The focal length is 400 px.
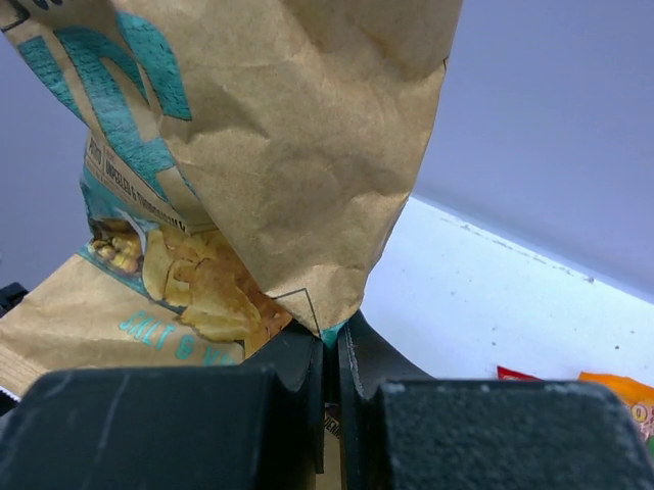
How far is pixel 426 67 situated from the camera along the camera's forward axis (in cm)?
9.2

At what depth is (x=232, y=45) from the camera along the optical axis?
0.251 feet

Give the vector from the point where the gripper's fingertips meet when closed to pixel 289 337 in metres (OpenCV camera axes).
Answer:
(-0.010, 0.003, -0.052)

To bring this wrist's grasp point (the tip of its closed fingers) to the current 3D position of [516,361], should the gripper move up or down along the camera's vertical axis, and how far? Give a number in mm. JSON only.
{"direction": "down", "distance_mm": 157}

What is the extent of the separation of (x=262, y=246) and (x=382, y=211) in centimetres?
3.0

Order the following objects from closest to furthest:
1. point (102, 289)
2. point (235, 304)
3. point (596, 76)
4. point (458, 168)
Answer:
point (235, 304), point (102, 289), point (596, 76), point (458, 168)

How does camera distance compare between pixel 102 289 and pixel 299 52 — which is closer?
pixel 299 52

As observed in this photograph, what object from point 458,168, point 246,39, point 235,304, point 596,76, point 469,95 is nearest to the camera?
point 246,39

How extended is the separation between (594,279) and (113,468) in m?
0.818

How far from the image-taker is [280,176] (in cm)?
8.6

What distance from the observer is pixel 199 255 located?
0.177m

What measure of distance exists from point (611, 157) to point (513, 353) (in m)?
0.323

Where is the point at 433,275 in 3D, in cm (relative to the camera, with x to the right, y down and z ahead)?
(18.0, 4.3, 73.6)

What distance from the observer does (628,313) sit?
2.151 feet

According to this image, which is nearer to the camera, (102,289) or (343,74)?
(343,74)

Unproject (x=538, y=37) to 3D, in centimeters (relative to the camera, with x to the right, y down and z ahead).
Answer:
(25.8, -27.3, 50.5)

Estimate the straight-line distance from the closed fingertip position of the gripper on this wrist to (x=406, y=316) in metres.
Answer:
0.567

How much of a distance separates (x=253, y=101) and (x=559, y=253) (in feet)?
2.581

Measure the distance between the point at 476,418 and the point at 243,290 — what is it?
5.83 inches

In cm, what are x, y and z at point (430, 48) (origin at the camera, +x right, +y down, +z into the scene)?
(2.1, -4.5, 8.9)

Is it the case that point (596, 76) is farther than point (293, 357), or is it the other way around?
point (596, 76)

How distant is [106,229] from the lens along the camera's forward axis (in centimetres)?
20.3

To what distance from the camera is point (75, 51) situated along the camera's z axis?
10.1 centimetres

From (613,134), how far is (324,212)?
0.596 metres

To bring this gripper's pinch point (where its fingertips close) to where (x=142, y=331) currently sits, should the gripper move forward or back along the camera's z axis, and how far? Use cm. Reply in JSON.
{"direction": "forward", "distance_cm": 2.7}

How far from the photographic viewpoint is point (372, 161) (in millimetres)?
91

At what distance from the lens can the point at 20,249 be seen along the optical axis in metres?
0.590
